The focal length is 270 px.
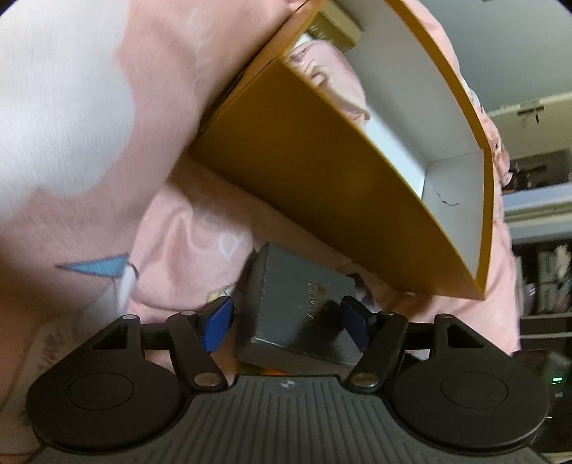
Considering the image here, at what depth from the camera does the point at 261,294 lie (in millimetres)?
129

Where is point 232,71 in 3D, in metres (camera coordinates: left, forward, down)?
(0.030, 0.127, -0.093)

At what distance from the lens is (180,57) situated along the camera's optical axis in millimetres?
76

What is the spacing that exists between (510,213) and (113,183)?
12.087 feet

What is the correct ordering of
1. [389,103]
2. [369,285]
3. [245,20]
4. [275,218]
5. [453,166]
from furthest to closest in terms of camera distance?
[453,166], [389,103], [369,285], [275,218], [245,20]

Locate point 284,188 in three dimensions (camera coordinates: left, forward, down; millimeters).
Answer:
(1, 152, -28)

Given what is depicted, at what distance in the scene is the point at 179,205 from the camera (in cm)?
14.0

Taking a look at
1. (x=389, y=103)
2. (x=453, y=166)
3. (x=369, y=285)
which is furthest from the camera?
(x=453, y=166)

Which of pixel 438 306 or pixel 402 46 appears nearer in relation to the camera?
pixel 402 46

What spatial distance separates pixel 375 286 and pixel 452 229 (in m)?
0.14

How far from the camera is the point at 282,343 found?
4.63 inches

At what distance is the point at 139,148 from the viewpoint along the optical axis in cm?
7.3

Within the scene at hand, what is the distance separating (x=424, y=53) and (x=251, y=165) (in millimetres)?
231

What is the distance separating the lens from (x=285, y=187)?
5.90 inches

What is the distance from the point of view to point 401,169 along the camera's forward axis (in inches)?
12.43

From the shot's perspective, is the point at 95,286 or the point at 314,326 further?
the point at 314,326

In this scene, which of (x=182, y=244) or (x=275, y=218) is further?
(x=275, y=218)

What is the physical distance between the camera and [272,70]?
75 millimetres

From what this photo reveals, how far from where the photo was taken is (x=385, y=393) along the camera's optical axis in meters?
0.06

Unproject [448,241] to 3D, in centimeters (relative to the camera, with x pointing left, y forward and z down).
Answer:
(-9.4, 13.6, 0.2)

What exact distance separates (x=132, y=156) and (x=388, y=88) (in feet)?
0.99

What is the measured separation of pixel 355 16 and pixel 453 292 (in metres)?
0.29

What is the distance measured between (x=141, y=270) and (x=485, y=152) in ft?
1.32
